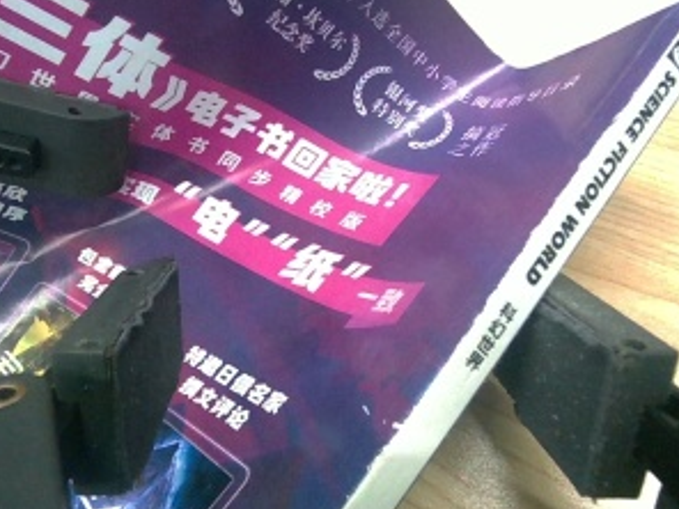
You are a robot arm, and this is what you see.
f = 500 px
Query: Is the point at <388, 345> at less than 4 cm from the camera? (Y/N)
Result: N
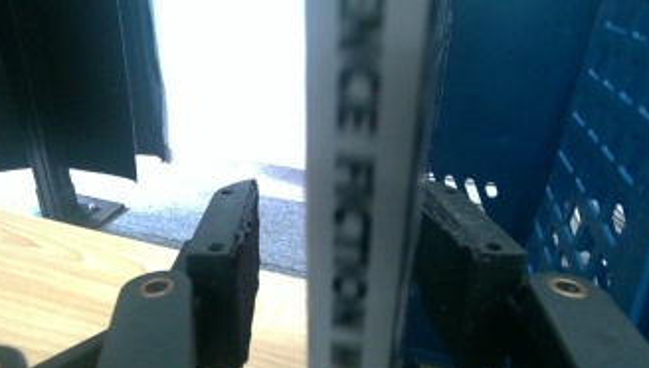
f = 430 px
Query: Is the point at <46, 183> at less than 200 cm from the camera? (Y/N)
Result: Y
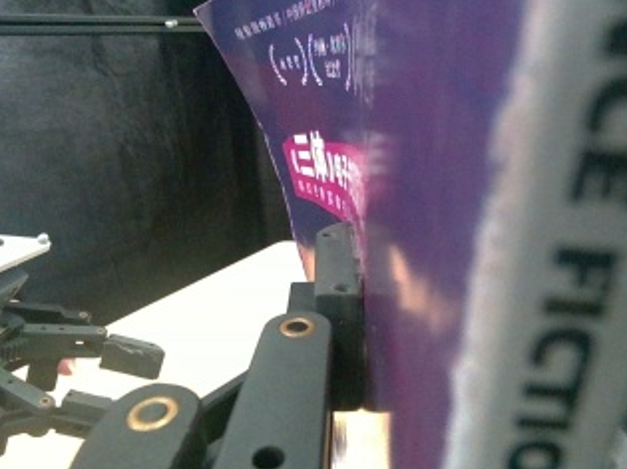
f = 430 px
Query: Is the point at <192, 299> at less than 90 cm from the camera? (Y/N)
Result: Y
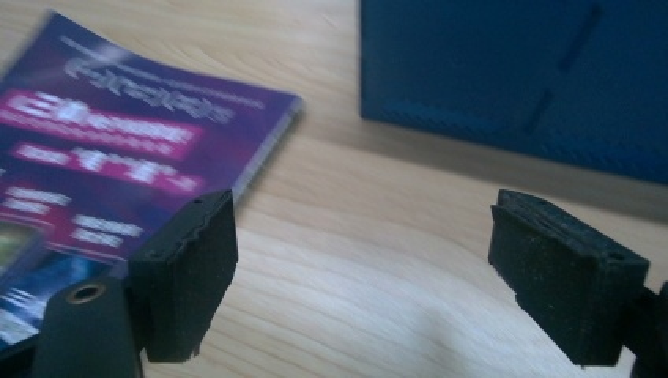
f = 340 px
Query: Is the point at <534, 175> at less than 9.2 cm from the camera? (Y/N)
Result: N
